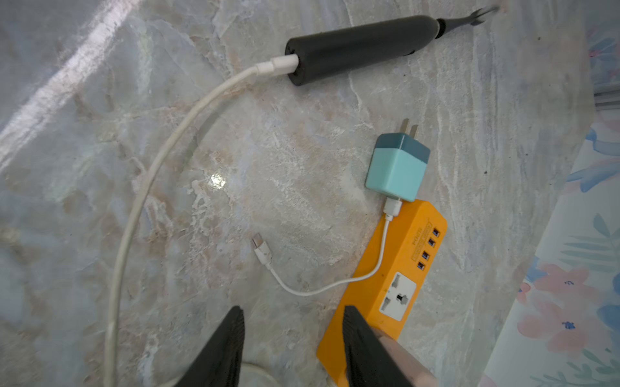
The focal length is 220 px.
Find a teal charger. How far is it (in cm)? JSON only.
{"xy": [397, 165], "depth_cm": 16.9}
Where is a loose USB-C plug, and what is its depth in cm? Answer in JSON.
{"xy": [262, 250], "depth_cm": 15.2}
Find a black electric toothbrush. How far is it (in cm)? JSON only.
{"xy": [362, 46], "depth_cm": 14.5}
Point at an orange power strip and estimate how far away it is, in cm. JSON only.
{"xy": [395, 267], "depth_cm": 17.8}
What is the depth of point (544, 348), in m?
0.363
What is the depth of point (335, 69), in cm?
14.1
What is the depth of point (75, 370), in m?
0.118
